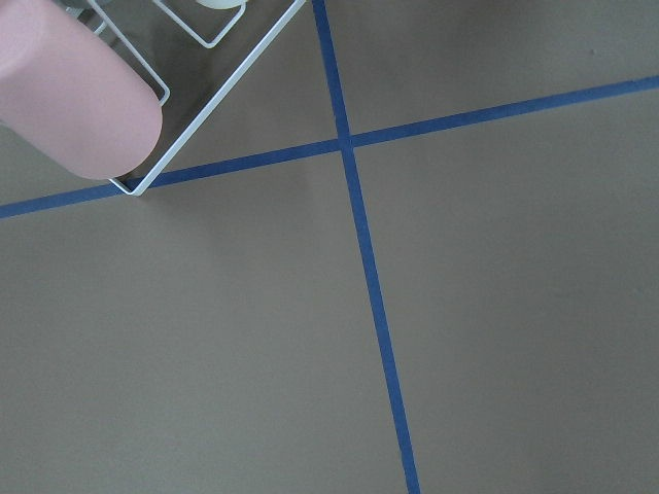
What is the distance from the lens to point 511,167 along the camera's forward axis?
382mm

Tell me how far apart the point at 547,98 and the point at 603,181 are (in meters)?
0.080

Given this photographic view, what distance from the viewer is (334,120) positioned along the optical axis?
1.253 feet

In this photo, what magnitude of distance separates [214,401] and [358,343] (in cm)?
12.7

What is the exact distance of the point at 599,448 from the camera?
388mm

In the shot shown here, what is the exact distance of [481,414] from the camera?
38.8 centimetres

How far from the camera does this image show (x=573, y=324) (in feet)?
1.265

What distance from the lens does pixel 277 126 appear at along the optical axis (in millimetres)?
382

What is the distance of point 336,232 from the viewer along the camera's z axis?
1.262 feet

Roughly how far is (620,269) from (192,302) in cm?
34.5

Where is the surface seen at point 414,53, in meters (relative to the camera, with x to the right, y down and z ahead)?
(0.067, -0.156, 0.380)

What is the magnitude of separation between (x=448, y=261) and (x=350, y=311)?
8.8 cm

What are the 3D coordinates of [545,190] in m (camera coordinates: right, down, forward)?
(0.172, -0.047, 0.382)

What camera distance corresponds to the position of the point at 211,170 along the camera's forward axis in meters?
0.384

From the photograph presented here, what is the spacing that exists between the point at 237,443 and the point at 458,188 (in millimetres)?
273

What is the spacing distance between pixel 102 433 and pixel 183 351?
0.096 m

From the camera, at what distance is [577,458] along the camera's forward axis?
38.9 cm

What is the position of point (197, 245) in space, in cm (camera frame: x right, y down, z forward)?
(-10.7, -0.3, 38.6)
